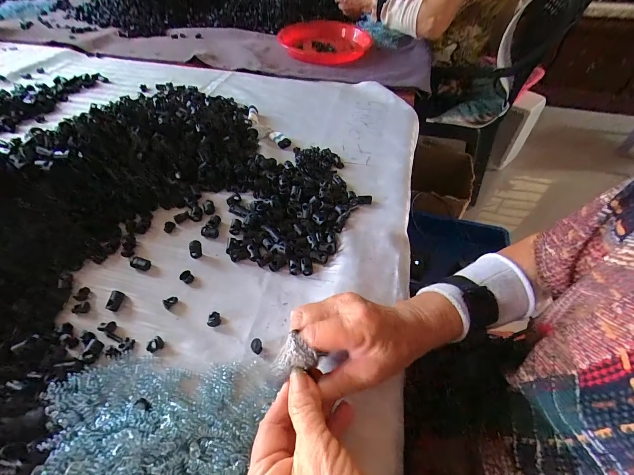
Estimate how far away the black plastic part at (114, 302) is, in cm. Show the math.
Endpoints: (120, 291), (111, 311)
Real size ≈ 2.2 cm
Size in the image = √((120 − 111)² + (311 − 291)²) = 22 px
Focal length ≈ 300 px
Depth = focal length × real size ÷ size in the image = 300 × 2.2 ÷ 22 = 30.0 cm
